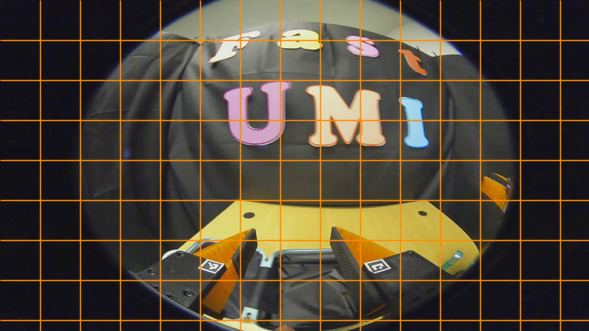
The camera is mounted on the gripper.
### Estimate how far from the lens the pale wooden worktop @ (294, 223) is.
556 mm

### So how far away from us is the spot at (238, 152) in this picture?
666 mm

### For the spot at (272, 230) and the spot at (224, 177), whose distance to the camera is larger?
The spot at (224, 177)

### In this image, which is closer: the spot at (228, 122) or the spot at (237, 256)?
The spot at (237, 256)

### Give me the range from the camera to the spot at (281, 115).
586 mm

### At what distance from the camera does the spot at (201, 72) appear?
524 mm

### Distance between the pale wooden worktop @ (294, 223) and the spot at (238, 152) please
449 mm

